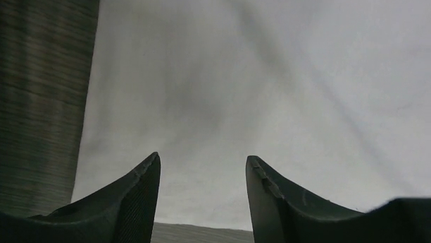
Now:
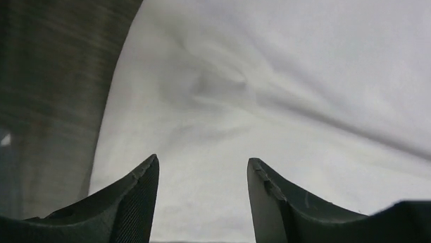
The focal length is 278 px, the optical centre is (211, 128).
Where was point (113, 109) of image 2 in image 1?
out of view
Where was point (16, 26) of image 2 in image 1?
out of view
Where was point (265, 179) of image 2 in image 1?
on the gripper
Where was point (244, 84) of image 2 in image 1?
out of view
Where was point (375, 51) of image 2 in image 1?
out of view
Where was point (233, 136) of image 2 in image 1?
out of view
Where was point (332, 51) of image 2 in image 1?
out of view
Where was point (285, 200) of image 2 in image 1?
on the gripper
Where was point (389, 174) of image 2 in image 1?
out of view
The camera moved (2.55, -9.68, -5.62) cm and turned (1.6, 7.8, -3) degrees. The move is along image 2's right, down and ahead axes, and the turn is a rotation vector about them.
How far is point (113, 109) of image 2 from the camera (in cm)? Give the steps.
In image 1: out of view, so can't triangulate
Estimated depth ≈ 17.5 cm
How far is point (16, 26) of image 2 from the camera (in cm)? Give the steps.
In image 1: out of view, so can't triangulate
Estimated depth ≈ 14.4 cm
